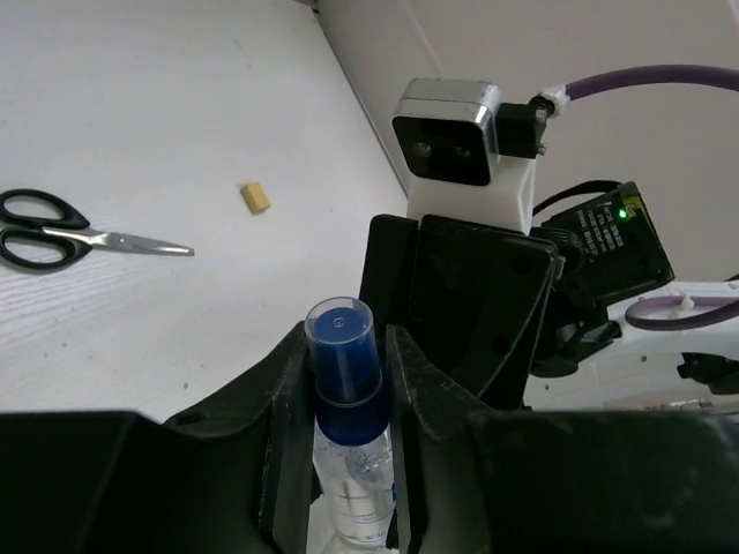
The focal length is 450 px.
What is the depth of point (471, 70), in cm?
80.8
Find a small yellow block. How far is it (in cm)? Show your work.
Location: (252, 191)
Opposite edges: (248, 183), (262, 211)
Apparent span = sqrt((262 - 248)**2 + (211 - 183)**2) = 31 px
Real span ~ 3.6 cm
Distance from the camera = focal length * real span / apparent span = 450 * 3.6 / 31 = 52.3 cm
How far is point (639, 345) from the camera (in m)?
0.342
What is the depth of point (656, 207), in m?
0.715
